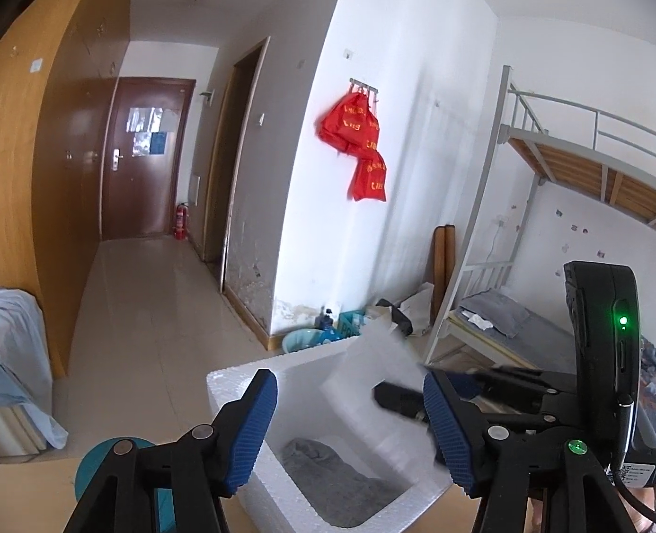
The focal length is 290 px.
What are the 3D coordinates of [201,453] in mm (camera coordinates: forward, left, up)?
(65, 38, -52)

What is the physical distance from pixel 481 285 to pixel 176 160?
11.639 ft

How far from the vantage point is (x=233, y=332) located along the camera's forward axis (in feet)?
5.934

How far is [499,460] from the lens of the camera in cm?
5.4

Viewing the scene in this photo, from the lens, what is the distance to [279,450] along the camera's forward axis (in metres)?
0.258

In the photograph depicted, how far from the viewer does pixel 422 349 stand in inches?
73.15

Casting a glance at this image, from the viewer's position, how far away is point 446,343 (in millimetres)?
1861

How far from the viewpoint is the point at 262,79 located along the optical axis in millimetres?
1629

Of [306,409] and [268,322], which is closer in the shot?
[306,409]

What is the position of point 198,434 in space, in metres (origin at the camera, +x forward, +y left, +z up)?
(0.072, 0.041, -0.050)

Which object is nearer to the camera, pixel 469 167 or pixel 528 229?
pixel 528 229

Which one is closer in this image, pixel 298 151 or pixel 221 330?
pixel 298 151

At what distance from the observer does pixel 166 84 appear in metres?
2.618

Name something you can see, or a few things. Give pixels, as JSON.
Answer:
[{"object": "sheet", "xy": [368, 368]}]

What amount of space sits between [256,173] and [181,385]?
4.173ft

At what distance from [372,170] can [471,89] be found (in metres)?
1.349

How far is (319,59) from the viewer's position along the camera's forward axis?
1154 millimetres

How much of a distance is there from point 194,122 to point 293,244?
2.735m
